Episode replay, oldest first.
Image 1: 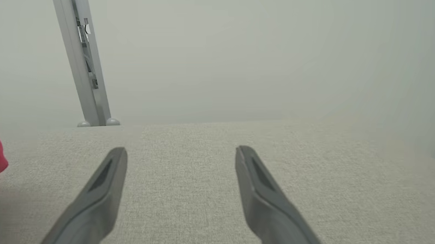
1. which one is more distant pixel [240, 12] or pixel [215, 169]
pixel [240, 12]
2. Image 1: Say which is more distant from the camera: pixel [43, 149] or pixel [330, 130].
pixel [330, 130]
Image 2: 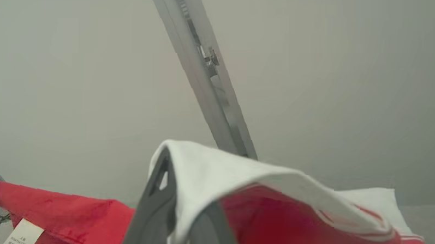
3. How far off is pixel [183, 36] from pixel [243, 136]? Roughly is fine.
~22 cm
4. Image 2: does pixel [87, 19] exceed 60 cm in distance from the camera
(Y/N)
N
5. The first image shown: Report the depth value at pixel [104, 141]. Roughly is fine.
~36 cm
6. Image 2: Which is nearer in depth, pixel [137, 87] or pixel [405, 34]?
pixel [405, 34]
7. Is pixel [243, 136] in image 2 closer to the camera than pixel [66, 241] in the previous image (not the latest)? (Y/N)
N
